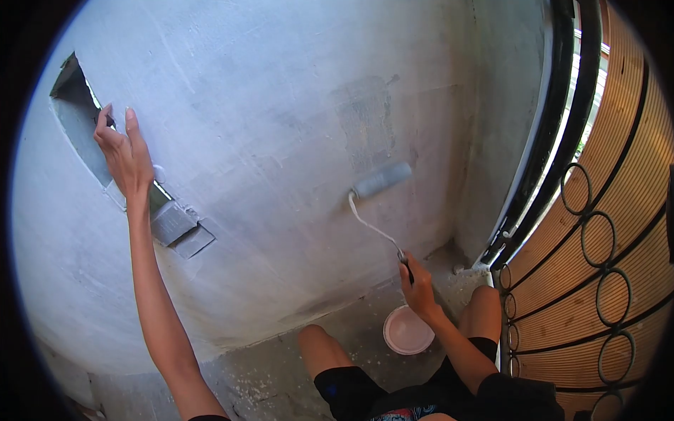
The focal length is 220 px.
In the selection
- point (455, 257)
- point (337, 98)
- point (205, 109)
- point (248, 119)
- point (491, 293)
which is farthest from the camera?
point (455, 257)

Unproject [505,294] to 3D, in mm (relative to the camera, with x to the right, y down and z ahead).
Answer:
(576, 290, 544)

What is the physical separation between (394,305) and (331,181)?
0.643 m

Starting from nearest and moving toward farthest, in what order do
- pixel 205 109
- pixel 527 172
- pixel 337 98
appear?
1. pixel 205 109
2. pixel 337 98
3. pixel 527 172

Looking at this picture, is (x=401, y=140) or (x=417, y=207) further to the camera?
(x=417, y=207)

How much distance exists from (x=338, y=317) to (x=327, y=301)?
122 millimetres

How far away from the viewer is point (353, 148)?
35.7 centimetres

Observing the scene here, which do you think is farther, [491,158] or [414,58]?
[491,158]

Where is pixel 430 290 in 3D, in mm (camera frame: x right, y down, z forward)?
(199, 172, 417)

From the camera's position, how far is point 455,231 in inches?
29.36

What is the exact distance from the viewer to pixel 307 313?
0.765m

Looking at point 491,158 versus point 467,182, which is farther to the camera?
point 467,182

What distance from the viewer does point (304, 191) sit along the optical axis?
1.252ft

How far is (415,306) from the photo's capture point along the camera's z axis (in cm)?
41.6

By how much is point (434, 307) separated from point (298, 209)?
351 mm

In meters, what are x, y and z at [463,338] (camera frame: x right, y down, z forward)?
(0.274, 0.282, 0.361)

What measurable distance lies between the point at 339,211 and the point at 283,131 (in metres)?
0.208

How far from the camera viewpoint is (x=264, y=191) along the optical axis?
1.141 ft

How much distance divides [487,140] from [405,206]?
0.265 m

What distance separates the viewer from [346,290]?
748 millimetres

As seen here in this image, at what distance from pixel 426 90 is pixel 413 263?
0.344 meters

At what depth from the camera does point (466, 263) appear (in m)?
0.739

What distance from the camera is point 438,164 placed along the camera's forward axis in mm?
460
